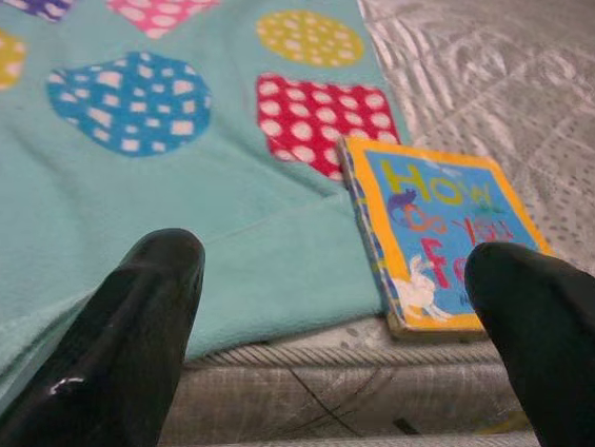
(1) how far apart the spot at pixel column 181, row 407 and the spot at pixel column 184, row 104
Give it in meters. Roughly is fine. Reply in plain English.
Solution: In the real scene, the spot at pixel column 181, row 407 and the spot at pixel column 184, row 104 are separated by 0.25 m, point to point.
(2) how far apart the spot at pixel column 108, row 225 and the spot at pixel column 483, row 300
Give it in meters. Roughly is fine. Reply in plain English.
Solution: In the real scene, the spot at pixel column 108, row 225 and the spot at pixel column 483, row 300 are separated by 0.24 m, point to point.
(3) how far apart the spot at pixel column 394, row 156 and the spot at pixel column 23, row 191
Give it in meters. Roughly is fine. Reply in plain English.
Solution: In the real scene, the spot at pixel column 394, row 156 and the spot at pixel column 23, row 191 are separated by 0.28 m, point to point.
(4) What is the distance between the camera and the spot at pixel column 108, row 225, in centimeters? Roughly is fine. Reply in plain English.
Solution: The distance between the lens and the spot at pixel column 108, row 225 is 27 cm.
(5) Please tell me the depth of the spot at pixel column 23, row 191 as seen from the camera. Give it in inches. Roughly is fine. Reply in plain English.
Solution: Measured from the camera, the spot at pixel column 23, row 191 is 11 in away.
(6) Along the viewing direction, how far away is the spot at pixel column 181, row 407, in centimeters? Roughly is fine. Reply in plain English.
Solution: The spot at pixel column 181, row 407 sits 24 cm from the camera.
